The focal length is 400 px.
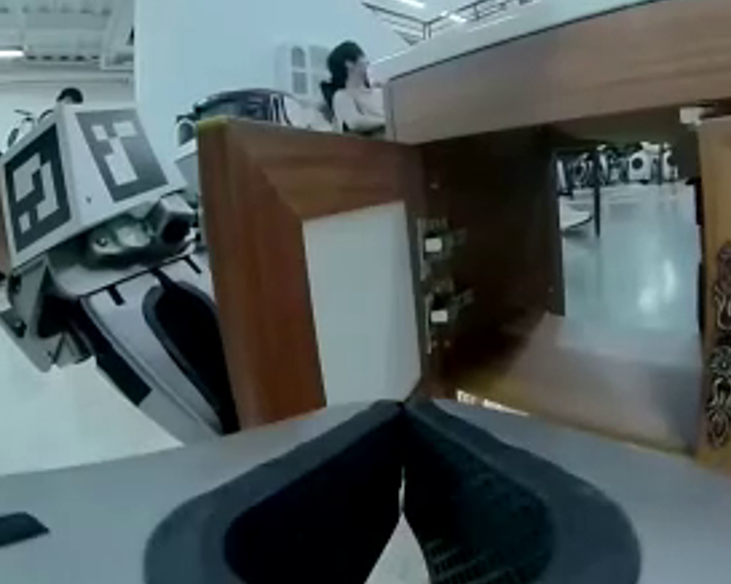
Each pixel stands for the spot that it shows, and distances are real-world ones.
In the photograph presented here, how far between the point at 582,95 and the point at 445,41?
0.441ft

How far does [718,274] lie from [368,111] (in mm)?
2118

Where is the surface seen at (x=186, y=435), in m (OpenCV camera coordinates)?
(-0.089, 0.073, 0.198)

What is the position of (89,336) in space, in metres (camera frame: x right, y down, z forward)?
(-0.140, 0.027, 0.192)

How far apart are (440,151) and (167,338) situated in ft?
1.067

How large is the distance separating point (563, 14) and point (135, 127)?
289 millimetres

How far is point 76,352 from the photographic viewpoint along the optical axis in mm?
219

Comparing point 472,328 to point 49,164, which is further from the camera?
point 472,328

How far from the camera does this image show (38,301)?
0.624ft

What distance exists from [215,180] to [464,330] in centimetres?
37.1

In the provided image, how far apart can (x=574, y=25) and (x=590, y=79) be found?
0.041 meters

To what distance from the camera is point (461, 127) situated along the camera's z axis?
0.313 meters

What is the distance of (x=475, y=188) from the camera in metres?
0.467

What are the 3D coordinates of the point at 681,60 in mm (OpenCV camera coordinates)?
(193, -132, 174)

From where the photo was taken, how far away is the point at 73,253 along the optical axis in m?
0.182

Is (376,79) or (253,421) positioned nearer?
(253,421)

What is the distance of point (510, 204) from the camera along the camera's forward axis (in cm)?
53.0

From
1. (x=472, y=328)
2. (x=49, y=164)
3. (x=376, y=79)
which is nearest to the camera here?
(x=49, y=164)

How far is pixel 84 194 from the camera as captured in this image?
0.160 meters

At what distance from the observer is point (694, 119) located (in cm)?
18.4

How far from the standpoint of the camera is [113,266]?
0.645 ft

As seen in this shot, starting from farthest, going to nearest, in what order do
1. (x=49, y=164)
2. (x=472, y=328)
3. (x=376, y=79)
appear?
(x=472, y=328) > (x=376, y=79) > (x=49, y=164)
